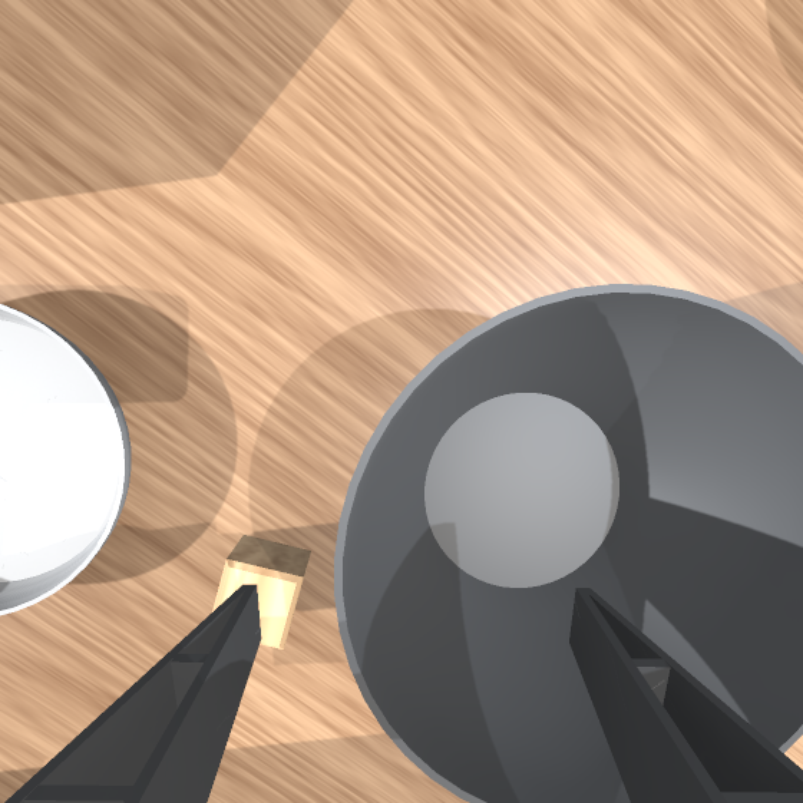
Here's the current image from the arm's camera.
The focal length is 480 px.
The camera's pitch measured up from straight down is 6°.
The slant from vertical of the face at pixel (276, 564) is 1°.
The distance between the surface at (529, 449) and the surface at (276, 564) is 8.0 cm.
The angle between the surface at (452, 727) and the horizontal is 76°.
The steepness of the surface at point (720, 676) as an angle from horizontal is 73°.
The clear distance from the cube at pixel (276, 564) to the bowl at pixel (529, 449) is 2.3 cm.
